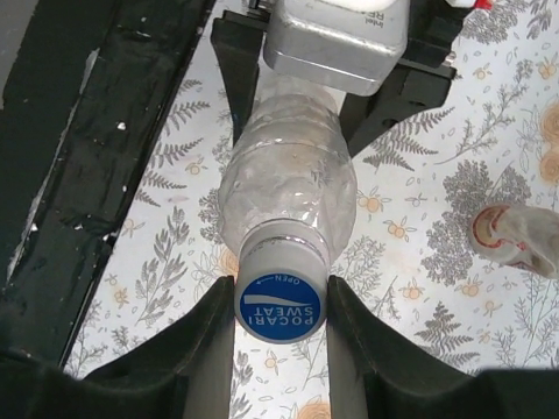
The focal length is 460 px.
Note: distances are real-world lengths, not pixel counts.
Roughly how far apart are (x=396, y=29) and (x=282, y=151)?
0.062 meters

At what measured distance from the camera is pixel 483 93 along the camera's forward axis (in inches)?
16.67

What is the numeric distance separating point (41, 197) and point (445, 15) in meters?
0.353

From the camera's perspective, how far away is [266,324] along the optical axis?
0.133 m

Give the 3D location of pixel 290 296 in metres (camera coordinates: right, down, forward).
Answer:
(0.003, 0.025, 0.130)

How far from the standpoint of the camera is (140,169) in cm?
39.6

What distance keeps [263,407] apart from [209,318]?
0.354 m

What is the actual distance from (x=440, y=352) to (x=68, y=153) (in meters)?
0.386

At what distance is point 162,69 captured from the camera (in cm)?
39.1

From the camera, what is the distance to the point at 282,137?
18.7 centimetres

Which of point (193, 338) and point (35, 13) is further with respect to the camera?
point (35, 13)

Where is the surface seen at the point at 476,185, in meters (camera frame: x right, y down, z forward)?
(0.187, -0.022, 0.429)

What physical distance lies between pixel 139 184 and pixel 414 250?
25.5 centimetres

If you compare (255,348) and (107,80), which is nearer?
(107,80)

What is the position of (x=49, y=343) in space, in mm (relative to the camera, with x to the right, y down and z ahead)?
(-201, 118, 396)

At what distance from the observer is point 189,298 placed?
1.327ft

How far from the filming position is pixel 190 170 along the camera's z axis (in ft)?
1.301

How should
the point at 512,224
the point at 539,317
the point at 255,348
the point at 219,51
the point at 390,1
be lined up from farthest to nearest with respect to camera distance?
the point at 539,317 → the point at 255,348 → the point at 512,224 → the point at 219,51 → the point at 390,1

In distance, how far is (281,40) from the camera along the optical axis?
0.463ft

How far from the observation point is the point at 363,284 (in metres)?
0.423

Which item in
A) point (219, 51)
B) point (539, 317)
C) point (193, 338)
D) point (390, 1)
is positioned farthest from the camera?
point (539, 317)

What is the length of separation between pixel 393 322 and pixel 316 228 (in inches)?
12.03

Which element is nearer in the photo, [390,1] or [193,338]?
[193,338]
